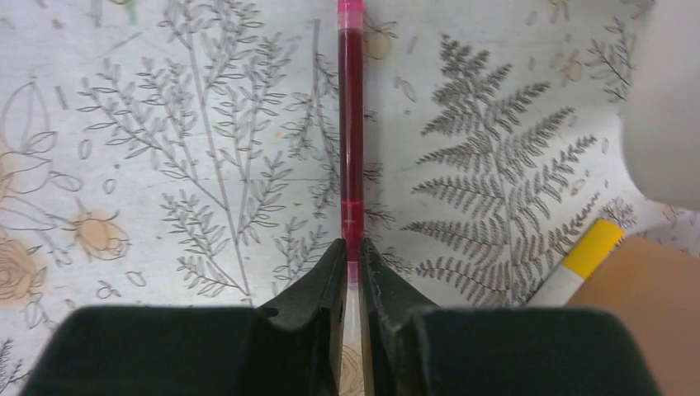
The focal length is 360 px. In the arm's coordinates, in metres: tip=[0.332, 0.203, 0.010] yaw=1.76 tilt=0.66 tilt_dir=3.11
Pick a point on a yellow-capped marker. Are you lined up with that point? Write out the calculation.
Yellow-capped marker: at (603, 234)
Spot straight below the gripper: (351, 245)
Gap right in the image ≈ 0.128 m
Gap up in the image ≈ -0.004 m
Image right, in the arm's axes = (cos(yaw), sin(yaw)) = (cos(1.76), sin(1.76)) = (-0.188, 0.982)
Image up, in the arm's axes = (-sin(yaw), cos(yaw)) = (-0.982, -0.188)
Move = gap right × image right + gap up × image up = 0.128 × (-0.188, 0.982) + (-0.004) × (-0.982, -0.188) = (-0.020, 0.126) m
Target = tip + move = (0.332, 0.203) + (-0.020, 0.126) = (0.312, 0.329) m
Distance to move = √((-0.020)² + 0.126²) = 0.128 m
Lined up (within 0.02 m)? 0.128 ≥ 0.02, so no
